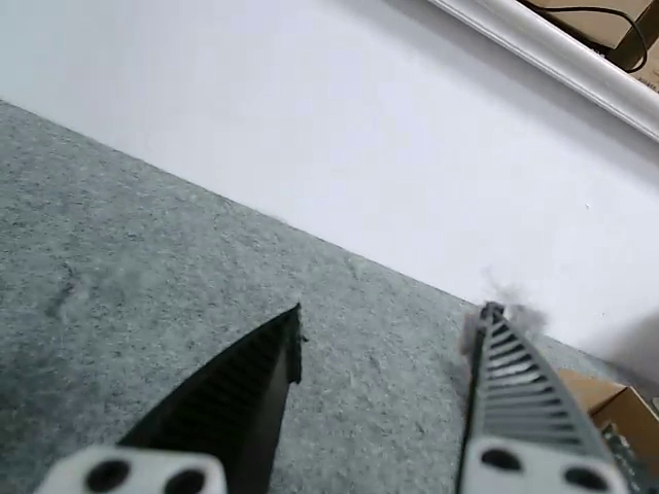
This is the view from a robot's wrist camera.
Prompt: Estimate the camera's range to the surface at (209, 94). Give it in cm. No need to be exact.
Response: 42 cm.

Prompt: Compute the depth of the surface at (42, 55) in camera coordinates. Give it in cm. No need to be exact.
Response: 40 cm.

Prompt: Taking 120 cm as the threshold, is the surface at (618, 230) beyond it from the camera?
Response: No.

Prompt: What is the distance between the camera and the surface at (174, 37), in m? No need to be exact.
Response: 0.39 m.

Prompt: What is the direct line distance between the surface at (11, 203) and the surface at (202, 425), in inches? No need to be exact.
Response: 12 in.

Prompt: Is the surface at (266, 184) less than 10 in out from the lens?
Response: No.

